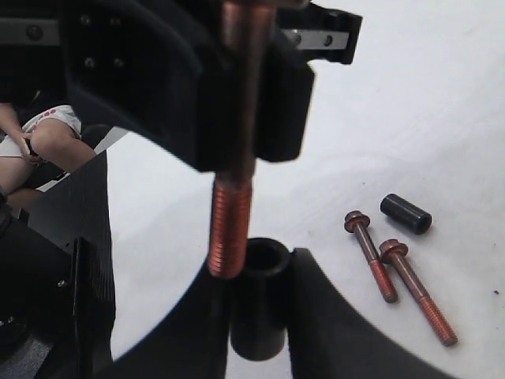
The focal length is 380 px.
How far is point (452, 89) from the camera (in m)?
0.36
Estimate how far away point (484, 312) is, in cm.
23.1
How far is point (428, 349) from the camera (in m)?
0.23
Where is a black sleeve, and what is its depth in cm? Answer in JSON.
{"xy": [260, 296], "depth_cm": 10.4}
